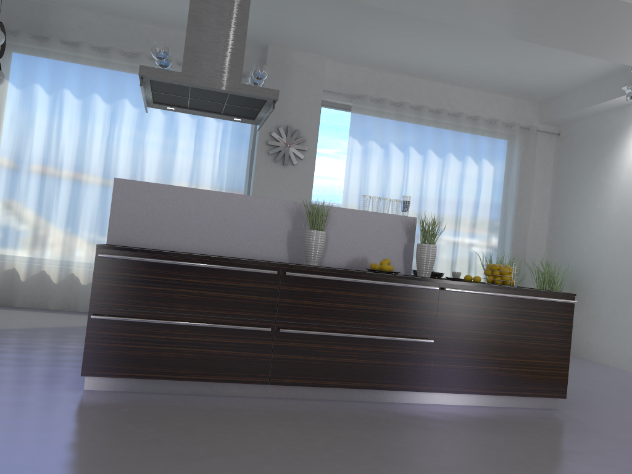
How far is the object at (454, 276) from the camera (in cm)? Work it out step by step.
Edge pixels: (444, 277), (463, 278)
Actual size ≈ 15.4 cm
Size in the image = √((463 - 444)² + (278 - 277)²) = 19 px
Focal length ≈ 550 px
Depth = focal length · actual size / size in the image = 550 · 15.4 / 19 = 445.8 cm
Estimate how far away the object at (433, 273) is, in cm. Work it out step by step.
Edge pixels: (411, 272), (443, 275)
Actual size ≈ 25.9 cm
Size in the image = √((443 - 411)² + (275 - 272)²) = 32 px
Depth = focal length · actual size / size in the image = 550 · 25.9 / 32 = 445.2 cm
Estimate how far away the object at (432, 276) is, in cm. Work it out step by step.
Edge pixels: (411, 273), (443, 276)
Actual size ≈ 25.9 cm
Size in the image = √((443 - 411)² + (276 - 273)²) = 32 px
Depth = focal length · actual size / size in the image = 550 · 25.9 / 32 = 445.2 cm
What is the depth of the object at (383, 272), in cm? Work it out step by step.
Edge pixels: (366, 269), (400, 273)
Actual size ≈ 24.2 cm
Size in the image = √((400 - 366)² + (273 - 269)²) = 34 px
Depth = focal length · actual size / size in the image = 550 · 24.2 / 34 = 391.5 cm
